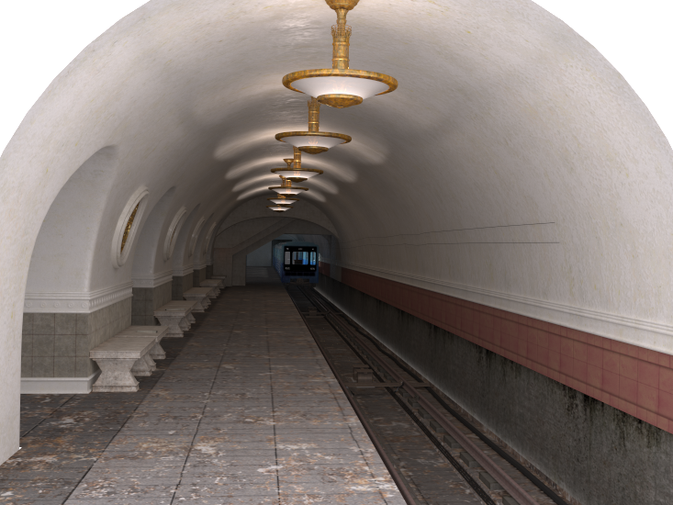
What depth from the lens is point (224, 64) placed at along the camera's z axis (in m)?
8.76

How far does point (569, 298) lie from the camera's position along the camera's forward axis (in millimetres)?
9216

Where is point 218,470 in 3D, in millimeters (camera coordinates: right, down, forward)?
(-962, 1774, 6675)

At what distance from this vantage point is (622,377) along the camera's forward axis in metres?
7.86

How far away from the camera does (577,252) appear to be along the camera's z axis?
29.0 feet

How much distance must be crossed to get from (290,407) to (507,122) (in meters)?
4.02

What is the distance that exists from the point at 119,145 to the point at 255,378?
397cm

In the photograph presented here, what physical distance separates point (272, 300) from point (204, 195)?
7.99 metres

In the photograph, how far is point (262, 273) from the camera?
54.2 metres

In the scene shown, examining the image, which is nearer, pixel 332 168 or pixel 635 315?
pixel 635 315

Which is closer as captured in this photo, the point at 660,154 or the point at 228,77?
the point at 660,154

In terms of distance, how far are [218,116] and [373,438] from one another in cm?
502

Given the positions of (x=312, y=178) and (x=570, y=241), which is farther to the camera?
(x=312, y=178)

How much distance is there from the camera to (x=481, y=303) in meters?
12.9

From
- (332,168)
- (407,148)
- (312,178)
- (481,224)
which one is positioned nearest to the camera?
(481,224)

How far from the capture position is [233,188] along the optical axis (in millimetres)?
24593

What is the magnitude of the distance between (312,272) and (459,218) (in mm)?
34083

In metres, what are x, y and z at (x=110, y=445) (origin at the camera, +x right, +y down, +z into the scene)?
(-2.04, 1.75, 7.45)

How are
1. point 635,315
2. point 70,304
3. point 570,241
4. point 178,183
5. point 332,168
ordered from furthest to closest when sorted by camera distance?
1. point 332,168
2. point 178,183
3. point 70,304
4. point 570,241
5. point 635,315

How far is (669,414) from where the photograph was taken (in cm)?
692

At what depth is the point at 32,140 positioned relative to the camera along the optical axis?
20.2 feet

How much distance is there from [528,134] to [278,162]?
12996mm

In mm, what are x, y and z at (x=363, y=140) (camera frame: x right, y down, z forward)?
(486, -2047, 14804)
